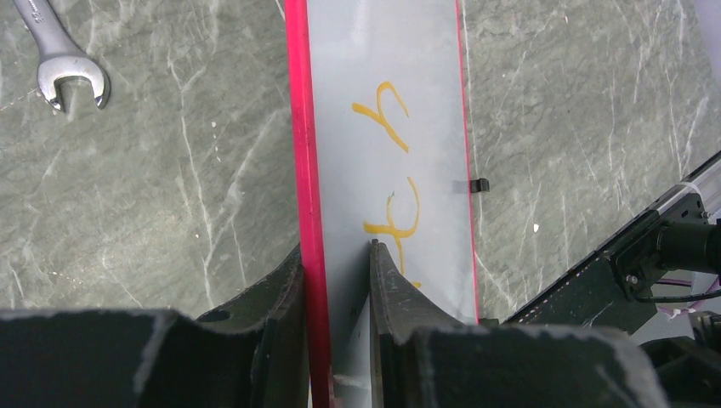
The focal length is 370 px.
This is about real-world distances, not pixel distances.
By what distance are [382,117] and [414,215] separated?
0.059m

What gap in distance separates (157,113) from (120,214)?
0.086 m

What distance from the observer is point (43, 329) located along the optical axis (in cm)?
3.4

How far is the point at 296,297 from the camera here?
9.5cm

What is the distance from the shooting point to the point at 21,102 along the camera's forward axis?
26.5 cm

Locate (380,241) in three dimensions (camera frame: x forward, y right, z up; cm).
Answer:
(15.0, 0.9, -1.5)

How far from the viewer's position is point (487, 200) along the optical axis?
1.344 feet

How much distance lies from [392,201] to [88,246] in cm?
25.1

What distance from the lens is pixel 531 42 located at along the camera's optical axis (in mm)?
434

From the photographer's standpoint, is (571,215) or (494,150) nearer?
(494,150)

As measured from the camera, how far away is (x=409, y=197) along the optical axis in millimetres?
189

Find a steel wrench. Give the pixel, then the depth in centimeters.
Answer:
(64,59), 26.9 centimeters

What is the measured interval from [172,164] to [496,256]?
34.1 centimetres

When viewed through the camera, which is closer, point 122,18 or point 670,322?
point 122,18

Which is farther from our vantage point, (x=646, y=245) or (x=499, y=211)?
(x=646, y=245)

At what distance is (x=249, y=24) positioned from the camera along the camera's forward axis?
321 mm

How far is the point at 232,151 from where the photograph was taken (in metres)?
0.315

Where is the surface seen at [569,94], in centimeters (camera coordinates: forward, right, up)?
(45.4, 26.2, 13.9)
